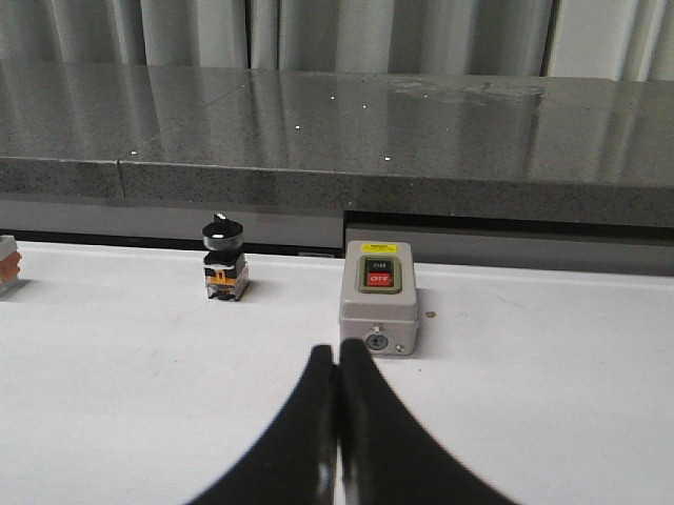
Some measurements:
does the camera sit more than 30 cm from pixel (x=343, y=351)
nope
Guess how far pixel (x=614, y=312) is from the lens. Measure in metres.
0.457
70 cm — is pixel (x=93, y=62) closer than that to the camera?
nope
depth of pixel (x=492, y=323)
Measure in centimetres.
43.9
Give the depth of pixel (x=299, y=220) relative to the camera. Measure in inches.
21.0
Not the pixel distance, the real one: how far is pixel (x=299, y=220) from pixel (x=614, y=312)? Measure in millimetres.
303
